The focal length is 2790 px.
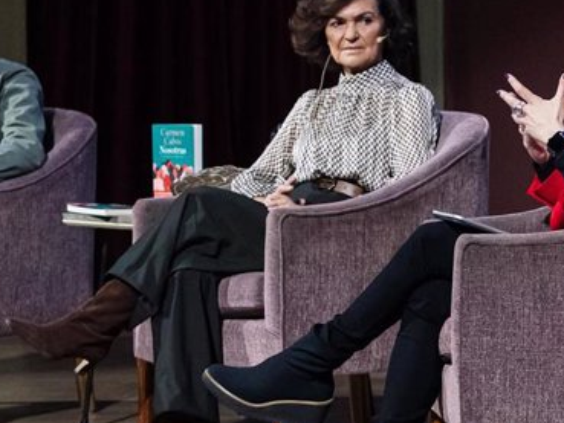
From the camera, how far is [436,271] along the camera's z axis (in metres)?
4.89

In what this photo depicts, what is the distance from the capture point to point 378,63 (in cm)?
676

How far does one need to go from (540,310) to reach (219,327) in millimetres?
1623

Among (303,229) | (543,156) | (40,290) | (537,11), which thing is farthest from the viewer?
(537,11)

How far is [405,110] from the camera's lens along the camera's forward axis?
644 centimetres

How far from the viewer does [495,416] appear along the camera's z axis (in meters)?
4.52

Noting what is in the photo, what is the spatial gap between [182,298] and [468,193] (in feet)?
2.14

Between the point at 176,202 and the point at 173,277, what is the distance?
0.18m

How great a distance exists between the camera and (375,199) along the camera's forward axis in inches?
228

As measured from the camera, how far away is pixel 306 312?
18.8 ft

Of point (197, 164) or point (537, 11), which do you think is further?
point (537, 11)

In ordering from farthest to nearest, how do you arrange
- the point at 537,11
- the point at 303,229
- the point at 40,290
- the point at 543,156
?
1. the point at 537,11
2. the point at 40,290
3. the point at 303,229
4. the point at 543,156

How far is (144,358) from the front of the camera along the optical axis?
6300 millimetres

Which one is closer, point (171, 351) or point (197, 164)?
point (171, 351)

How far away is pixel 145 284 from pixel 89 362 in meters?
0.43

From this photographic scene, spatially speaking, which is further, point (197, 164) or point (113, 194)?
point (113, 194)

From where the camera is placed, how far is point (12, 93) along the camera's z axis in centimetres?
735

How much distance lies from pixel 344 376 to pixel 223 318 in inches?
91.4

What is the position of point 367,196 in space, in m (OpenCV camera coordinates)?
(0.18, -0.03, 5.82)

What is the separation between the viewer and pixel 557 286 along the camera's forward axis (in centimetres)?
450

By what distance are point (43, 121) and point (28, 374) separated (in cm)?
153

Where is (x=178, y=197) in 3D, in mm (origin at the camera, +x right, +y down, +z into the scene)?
(-228, -30, 6125)

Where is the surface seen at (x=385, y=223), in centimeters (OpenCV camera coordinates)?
(22, 3, 581)
